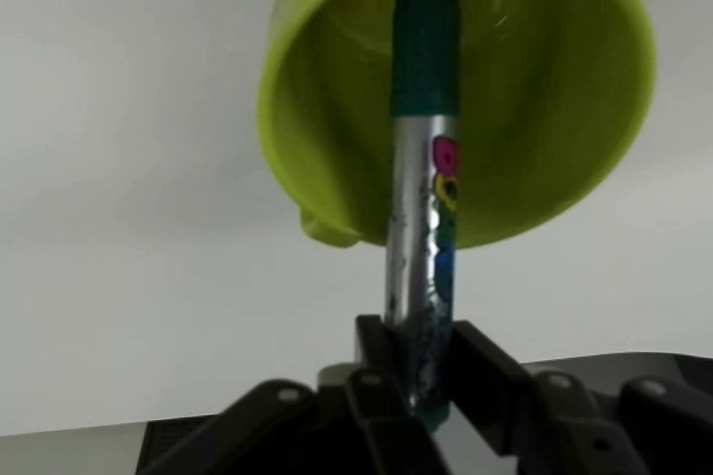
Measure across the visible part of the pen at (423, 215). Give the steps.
True size: about 1.6 cm
Edge pixels: (390, 214), (453, 216)
Size in the image = sqrt((453 - 390)^2 + (216 - 214)^2) = 63 px
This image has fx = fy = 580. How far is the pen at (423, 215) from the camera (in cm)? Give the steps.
Distance from the camera = focal length * true size / size in the image = 580 * 1.6 / 63 = 14.7 cm
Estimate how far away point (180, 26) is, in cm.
21.9
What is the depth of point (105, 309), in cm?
38.0
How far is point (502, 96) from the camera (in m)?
0.19
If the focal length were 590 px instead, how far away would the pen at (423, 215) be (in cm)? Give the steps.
Distance from the camera = focal length * true size / size in the image = 590 * 1.6 / 63 = 15.0 cm
